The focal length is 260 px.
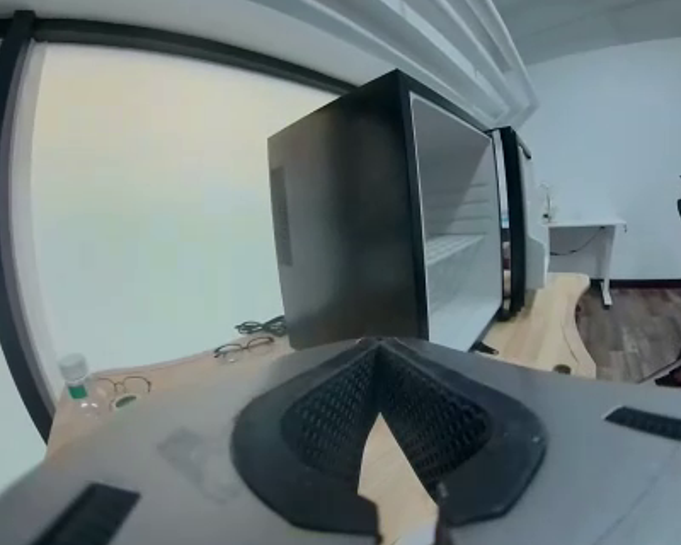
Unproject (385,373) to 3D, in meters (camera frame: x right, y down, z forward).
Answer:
(0.018, 0.043, 0.108)

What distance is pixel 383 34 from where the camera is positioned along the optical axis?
95.9 cm

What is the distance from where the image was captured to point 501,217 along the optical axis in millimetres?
538

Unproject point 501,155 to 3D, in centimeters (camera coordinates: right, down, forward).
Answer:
(38.8, -26.9, 50.3)

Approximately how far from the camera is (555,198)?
201.0cm

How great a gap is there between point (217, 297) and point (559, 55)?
354.0cm

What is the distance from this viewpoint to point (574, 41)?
4.193 ft

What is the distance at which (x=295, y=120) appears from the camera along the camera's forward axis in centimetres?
106.7

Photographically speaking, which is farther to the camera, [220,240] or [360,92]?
[220,240]

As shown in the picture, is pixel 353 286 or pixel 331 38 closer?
pixel 353 286

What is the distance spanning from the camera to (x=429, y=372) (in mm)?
85

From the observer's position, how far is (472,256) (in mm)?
604

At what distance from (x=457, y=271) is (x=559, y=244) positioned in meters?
2.354

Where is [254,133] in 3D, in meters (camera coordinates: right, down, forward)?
(-0.375, -0.563, 0.959)

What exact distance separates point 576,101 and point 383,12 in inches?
90.13

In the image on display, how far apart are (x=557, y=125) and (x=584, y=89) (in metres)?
0.479

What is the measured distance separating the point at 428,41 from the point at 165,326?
1.878m

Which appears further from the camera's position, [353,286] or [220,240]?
[220,240]

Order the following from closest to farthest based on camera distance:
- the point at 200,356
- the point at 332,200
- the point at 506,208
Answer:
the point at 332,200 < the point at 506,208 < the point at 200,356

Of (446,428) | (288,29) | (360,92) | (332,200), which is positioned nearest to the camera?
(446,428)

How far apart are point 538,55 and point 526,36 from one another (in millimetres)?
280

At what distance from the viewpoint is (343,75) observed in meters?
1.114

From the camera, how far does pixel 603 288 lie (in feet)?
5.880
